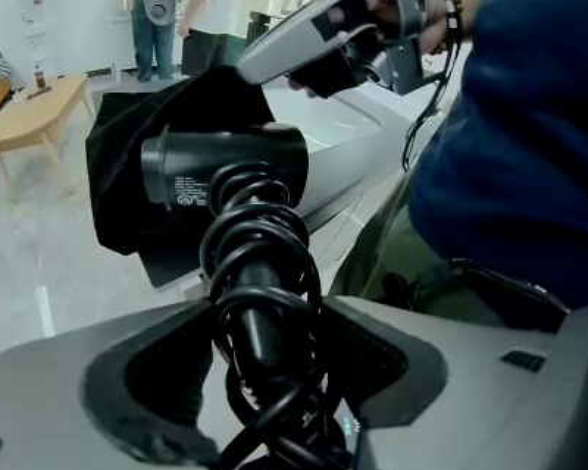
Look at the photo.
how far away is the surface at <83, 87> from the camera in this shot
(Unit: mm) 902 millimetres
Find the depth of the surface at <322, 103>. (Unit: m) 0.61 metres
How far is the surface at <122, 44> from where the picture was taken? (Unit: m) 1.60 metres
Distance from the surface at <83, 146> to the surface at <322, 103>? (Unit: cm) 175 centimetres
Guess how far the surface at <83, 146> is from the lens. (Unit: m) 1.12 metres
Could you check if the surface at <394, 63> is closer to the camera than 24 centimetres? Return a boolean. true
